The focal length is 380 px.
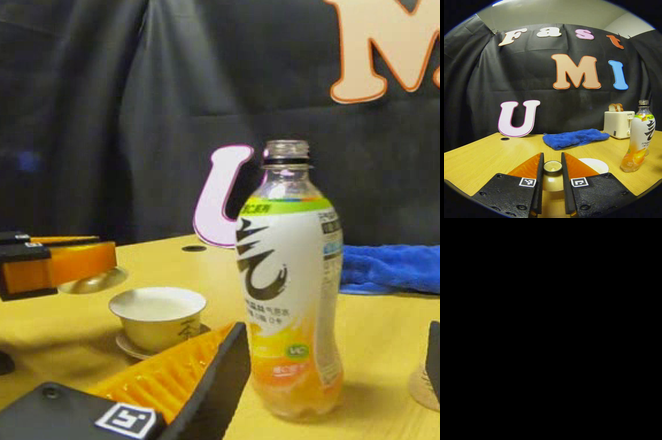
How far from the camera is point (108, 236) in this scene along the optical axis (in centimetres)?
113.0

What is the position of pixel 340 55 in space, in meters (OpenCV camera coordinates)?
(0.244, -0.404, 0.692)

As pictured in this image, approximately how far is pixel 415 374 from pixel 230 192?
72.8 centimetres

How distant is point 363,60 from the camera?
0.66 m

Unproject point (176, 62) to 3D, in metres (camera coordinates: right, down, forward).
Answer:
(-0.172, -0.556, 1.095)

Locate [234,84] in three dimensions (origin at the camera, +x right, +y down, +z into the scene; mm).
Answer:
(21, -406, 931)

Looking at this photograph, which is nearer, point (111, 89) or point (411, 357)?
point (411, 357)

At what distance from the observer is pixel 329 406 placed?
220 mm

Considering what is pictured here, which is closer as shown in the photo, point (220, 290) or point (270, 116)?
point (220, 290)

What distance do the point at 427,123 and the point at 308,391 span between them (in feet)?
1.98

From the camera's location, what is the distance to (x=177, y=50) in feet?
3.57

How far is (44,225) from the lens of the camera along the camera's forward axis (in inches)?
38.08

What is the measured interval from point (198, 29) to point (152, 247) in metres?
0.76

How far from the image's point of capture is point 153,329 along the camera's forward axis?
0.29m

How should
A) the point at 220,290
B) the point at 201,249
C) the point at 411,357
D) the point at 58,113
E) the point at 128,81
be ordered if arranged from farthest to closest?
the point at 128,81
the point at 58,113
the point at 201,249
the point at 220,290
the point at 411,357

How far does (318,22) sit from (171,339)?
79.7 centimetres

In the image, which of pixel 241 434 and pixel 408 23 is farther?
pixel 408 23

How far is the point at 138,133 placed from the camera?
114.6 centimetres

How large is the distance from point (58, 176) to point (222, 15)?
2.330ft

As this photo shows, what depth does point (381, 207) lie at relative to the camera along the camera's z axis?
0.69 meters

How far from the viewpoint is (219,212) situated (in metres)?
0.93

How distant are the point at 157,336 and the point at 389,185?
57.2 centimetres

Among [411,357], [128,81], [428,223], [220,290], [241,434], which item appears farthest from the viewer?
[128,81]
